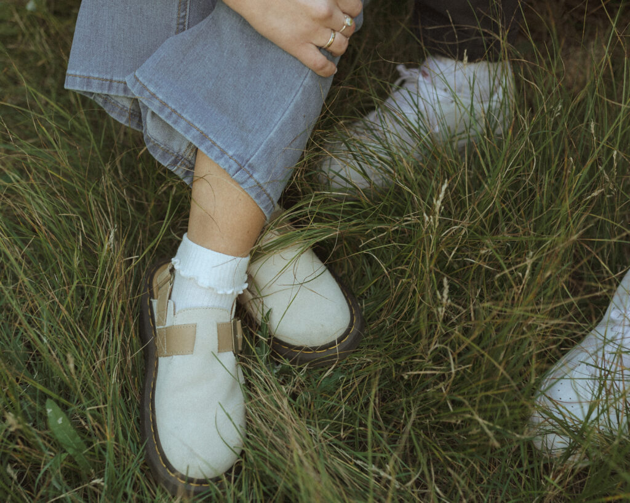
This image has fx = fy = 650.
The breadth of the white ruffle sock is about 3.0 inches.
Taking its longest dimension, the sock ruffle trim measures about 3.2 inches.
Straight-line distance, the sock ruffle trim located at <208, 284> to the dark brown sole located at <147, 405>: 5.7 inches.
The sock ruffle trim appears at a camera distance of 27.1 inches.
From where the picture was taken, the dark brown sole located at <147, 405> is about 27.1 inches away.
